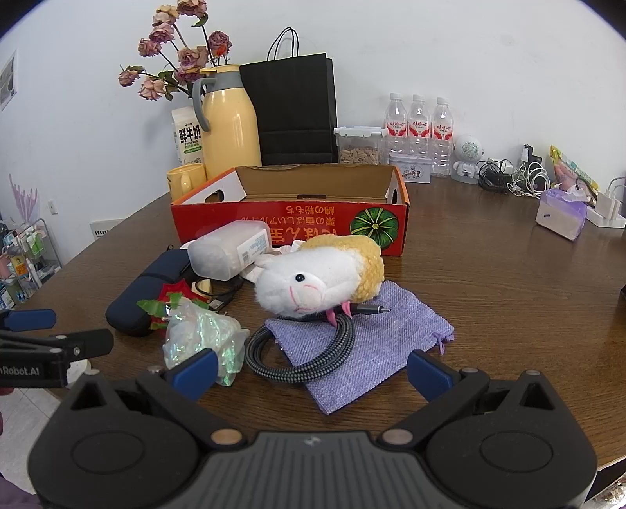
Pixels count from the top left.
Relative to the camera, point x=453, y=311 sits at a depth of 0.27 m.
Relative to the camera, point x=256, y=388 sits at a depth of 0.21 m.
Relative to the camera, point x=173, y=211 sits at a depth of 0.38 m.
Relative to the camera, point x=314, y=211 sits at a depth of 0.34 m.
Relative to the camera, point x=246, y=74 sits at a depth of 0.60 m.
